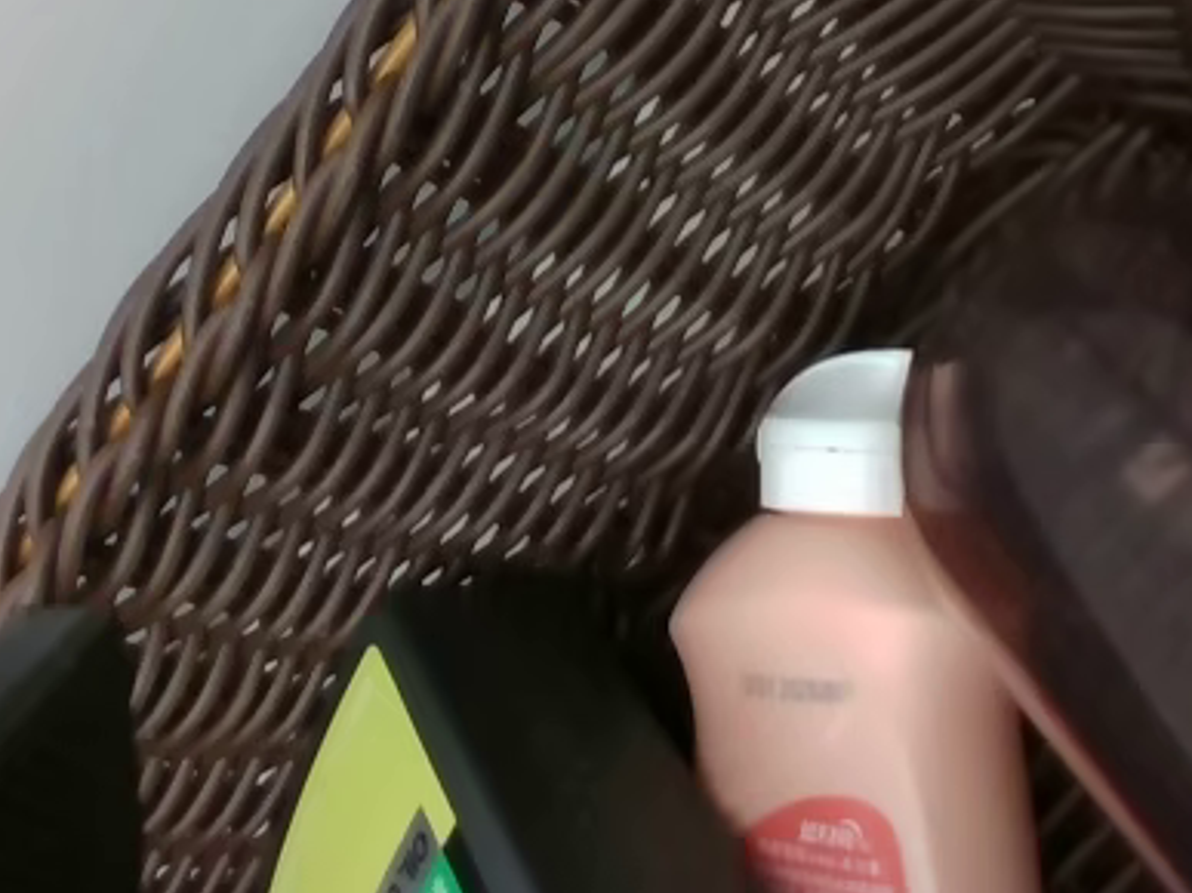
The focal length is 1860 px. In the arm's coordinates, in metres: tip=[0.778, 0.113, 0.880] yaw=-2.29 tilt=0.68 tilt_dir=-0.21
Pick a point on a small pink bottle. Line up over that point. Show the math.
Small pink bottle: at (848, 722)
Spot straight below the gripper: (1023, 607)
Offset right in the image ≈ -0.021 m
Offset up in the image ≈ -0.013 m
Image right, in the arm's axes = (cos(yaw), sin(yaw)) = (cos(-2.29), sin(-2.29)) = (-0.659, -0.752)
Image up, in the arm's axes = (-sin(yaw), cos(yaw)) = (0.752, -0.659)
Move = offset right × image right + offset up × image up = -0.021 × (-0.659, -0.752) + (-0.013) × (0.752, -0.659) = (0.004, 0.024) m
Target = tip + move = (0.778, 0.113) + (0.004, 0.024) = (0.782, 0.137) m
Length of the move = √(0.004² + 0.024²) = 0.024 m
Already lined up (within 0.02 m)? 0.024 ≥ 0.02, so no
